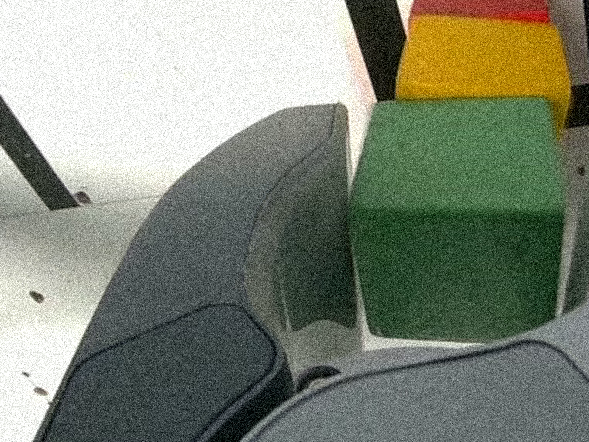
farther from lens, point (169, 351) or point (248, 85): point (248, 85)
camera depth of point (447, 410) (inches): 2.3
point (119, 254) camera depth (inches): 13.4
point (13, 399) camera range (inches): 19.3
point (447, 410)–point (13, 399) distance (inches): 19.8
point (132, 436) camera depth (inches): 2.6
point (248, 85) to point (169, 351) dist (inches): 7.3
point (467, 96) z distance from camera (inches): 5.3
